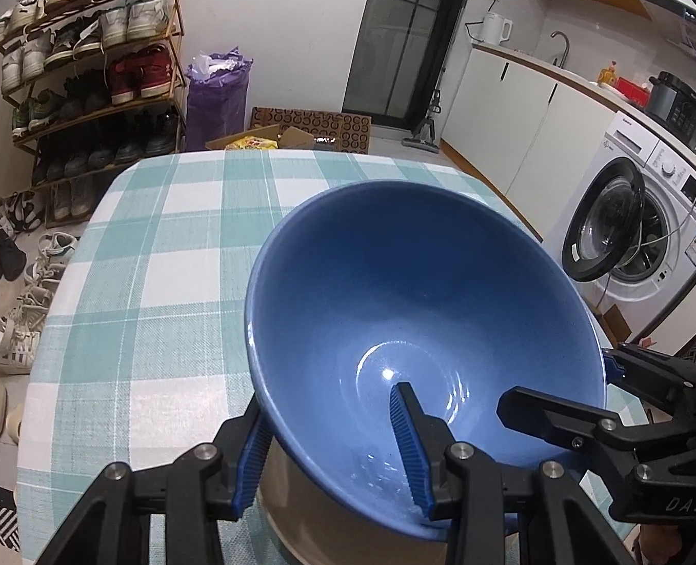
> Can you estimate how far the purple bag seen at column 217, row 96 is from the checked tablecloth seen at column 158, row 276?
Just about 72.2 cm.
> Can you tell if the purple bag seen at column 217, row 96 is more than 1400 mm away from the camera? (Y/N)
N.
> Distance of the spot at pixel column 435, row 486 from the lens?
Roughly 6.4 cm from the viewpoint.
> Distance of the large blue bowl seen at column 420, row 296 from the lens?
About 18.5 cm from the camera.
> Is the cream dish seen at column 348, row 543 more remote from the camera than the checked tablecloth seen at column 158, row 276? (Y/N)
N.
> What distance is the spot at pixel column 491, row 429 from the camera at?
It's 14.5 cm away.
